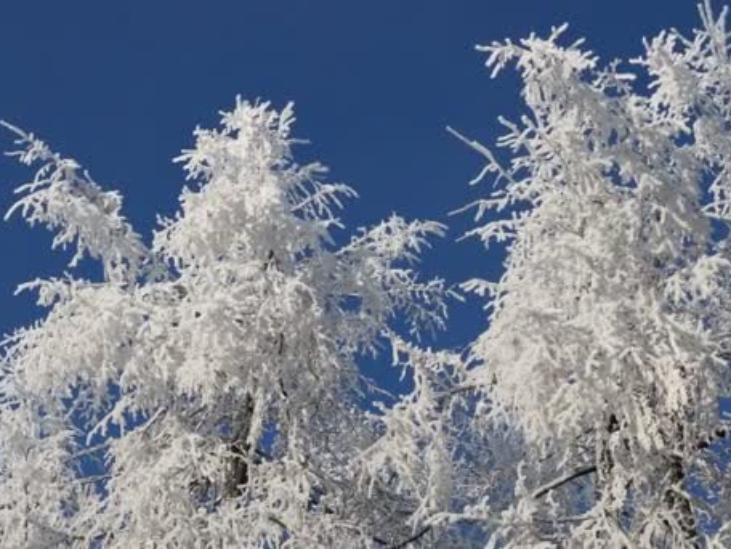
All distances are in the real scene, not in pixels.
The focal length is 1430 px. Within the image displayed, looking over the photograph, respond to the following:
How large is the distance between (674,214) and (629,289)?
2.54 feet

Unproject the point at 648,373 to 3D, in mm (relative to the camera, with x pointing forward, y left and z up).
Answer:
(10705, -2124, -740)

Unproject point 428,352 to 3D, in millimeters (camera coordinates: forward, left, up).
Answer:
(13680, -606, -744)

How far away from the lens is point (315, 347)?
577 inches

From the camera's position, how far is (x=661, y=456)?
11.5m

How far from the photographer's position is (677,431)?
1133 centimetres

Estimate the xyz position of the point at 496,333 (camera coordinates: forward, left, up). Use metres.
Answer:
(11.73, -1.07, -0.48)

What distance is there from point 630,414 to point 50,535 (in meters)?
7.00

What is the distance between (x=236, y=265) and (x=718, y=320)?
474 cm

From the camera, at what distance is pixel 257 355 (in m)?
14.1

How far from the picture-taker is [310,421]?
1514 centimetres

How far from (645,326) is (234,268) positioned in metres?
4.82

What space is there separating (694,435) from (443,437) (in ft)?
9.34

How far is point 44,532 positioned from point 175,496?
6.97ft

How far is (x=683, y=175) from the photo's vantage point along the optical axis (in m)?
11.9

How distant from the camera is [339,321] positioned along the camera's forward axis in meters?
15.2

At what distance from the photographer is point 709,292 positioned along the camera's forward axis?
1116 cm

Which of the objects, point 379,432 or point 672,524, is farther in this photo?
point 379,432

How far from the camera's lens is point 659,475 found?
1174 centimetres

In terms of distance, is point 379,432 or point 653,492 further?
point 379,432

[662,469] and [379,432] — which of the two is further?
[379,432]
